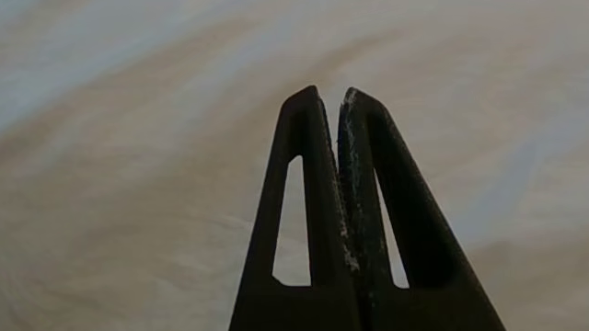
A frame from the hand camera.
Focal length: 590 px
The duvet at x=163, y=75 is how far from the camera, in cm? Approx. 34.7cm.
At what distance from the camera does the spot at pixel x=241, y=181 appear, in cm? Approx. 34.2cm.
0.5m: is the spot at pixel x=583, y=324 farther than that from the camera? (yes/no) No.
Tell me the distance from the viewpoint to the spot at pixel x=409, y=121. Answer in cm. Approx. 32.9cm.
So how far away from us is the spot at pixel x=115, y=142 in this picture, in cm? Approx. 34.3cm.
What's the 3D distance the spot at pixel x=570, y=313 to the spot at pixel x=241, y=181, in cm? Approx. 18.8cm.
